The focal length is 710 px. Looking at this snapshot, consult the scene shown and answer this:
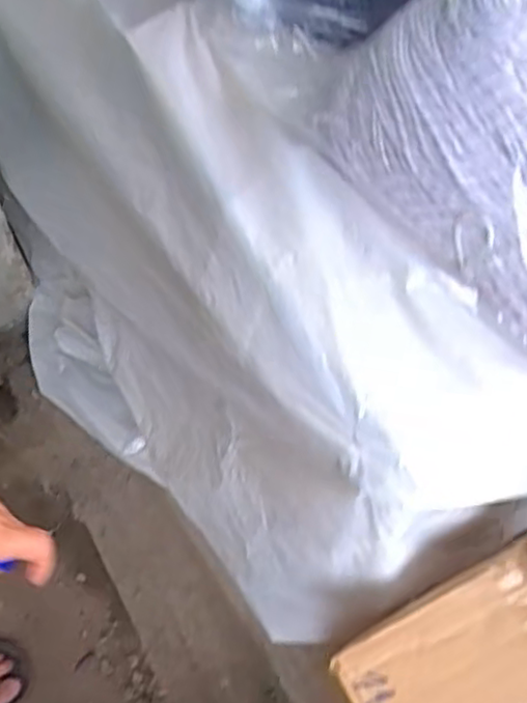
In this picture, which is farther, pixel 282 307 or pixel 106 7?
pixel 106 7

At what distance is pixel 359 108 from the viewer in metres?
0.573

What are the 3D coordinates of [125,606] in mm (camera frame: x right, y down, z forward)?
(-207, 377, 1051)

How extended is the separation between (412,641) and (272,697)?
46.3 cm

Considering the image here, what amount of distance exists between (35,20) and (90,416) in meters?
0.587

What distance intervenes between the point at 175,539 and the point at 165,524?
0.093ft

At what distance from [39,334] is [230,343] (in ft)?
2.037

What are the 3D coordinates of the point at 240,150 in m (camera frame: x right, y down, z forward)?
(-0.021, -0.179, 0.623)

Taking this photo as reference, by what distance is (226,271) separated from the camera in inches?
23.74

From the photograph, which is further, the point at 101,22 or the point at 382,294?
the point at 101,22

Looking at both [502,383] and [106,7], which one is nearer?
[502,383]

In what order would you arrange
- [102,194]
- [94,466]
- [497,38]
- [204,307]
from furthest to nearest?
[94,466] > [102,194] > [204,307] > [497,38]

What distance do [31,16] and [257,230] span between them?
0.387 meters

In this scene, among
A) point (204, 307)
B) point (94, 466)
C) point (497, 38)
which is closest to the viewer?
point (497, 38)

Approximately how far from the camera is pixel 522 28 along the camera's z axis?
1.737 feet

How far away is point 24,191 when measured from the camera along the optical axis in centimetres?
89.2

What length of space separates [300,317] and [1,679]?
74.8 cm

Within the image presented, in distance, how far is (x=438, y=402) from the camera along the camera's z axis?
585 mm

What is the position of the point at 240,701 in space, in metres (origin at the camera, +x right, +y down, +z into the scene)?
(-0.033, 0.470, 0.963)

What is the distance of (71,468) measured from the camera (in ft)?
3.678

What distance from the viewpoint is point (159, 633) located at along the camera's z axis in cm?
102.3

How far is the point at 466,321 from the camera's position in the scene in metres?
0.567

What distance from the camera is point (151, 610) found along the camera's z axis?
1035mm
